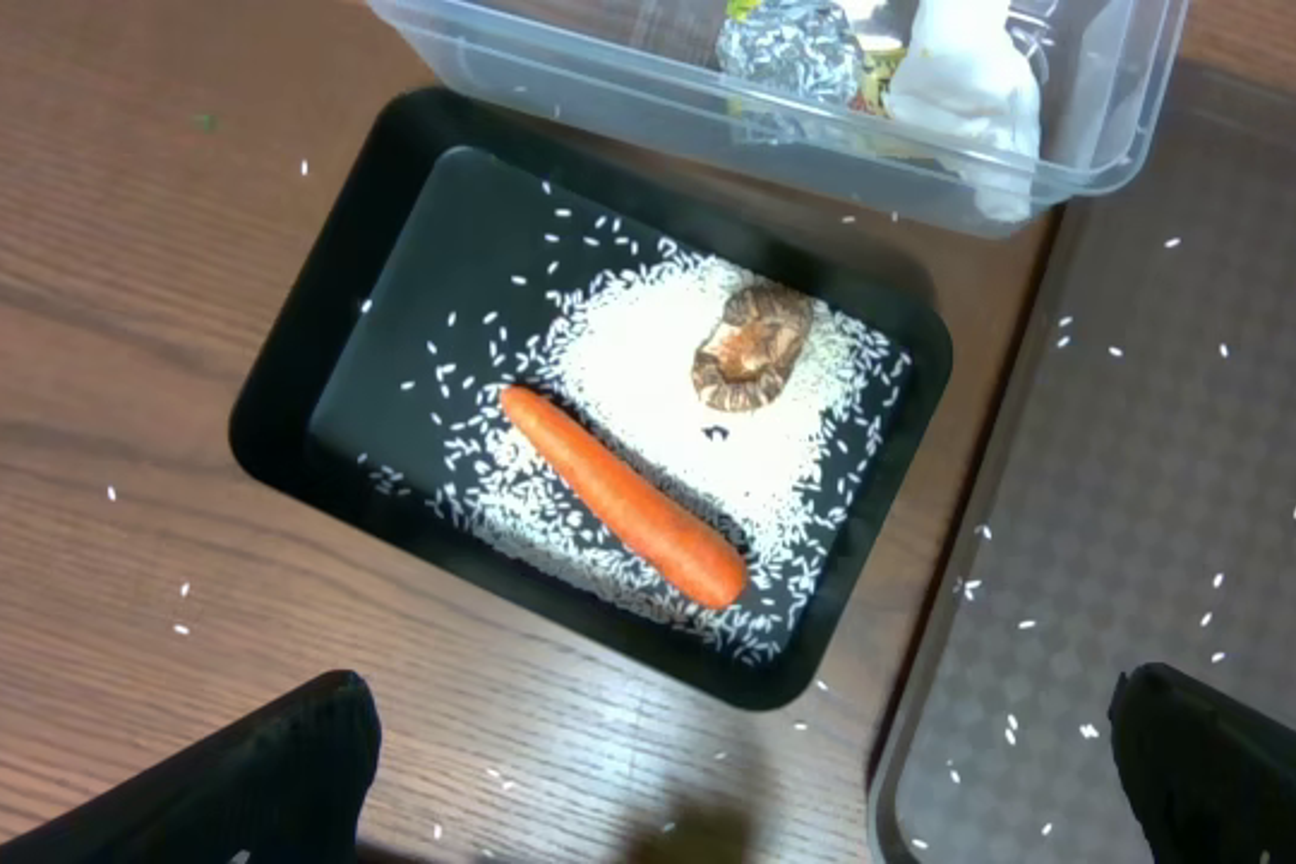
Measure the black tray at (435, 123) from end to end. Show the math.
Actual size ≈ 28.3 cm
Endpoints: (310, 255), (881, 519)
Apparent size = √((881 − 310)² + (519 − 255)²) = 629 px
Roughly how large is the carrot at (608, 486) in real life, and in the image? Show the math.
Actual size ≈ 13.7 cm
Endpoints: (501, 397), (737, 594)
Apparent size = √((737 − 501)² + (594 − 397)²) = 307 px
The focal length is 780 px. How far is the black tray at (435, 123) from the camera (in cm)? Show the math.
Depth = focal length × actual size / apparent size = 780 × 28.3 / 629 = 35.1 cm
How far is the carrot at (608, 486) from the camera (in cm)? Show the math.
Depth = focal length × actual size / apparent size = 780 × 13.7 / 307 = 34.8 cm
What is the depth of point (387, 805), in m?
0.356
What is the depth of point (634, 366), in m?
0.364
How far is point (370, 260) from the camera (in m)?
0.363
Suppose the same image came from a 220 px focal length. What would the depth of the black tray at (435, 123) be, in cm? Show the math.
Depth = focal length × actual size / apparent size = 220 × 28.3 / 629 = 9.9 cm
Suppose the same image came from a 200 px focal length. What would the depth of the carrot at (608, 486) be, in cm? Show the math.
Depth = focal length × actual size / apparent size = 200 × 13.7 / 307 = 8.9 cm
